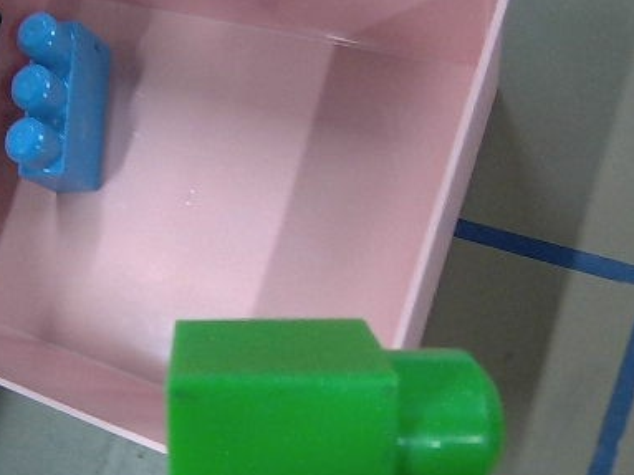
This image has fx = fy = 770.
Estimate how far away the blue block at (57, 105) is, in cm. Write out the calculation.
Physical size: about 9.8 cm
Endpoints: (51, 189), (63, 22)
Size in pixels = sqrt((63 - 51)^2 + (189 - 22)^2) = 167 px
Distance from the camera = focal length * physical size / size in pixels = 770 * 9.8 / 167 = 45.2 cm
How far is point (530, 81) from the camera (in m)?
0.408
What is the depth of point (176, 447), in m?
0.125
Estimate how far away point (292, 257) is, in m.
0.432
